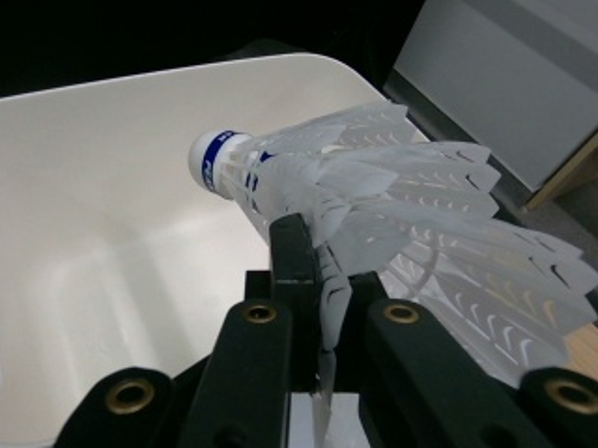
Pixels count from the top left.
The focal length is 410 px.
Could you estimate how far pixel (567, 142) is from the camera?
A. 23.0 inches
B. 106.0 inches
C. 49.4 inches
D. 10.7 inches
C
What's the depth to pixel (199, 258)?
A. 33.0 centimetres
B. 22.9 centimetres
A
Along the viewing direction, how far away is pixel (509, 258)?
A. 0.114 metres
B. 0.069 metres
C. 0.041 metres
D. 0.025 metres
A
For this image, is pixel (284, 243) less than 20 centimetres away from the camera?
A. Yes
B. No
A
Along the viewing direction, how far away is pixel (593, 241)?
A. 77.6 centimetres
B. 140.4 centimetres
B
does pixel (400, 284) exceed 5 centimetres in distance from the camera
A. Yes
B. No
A
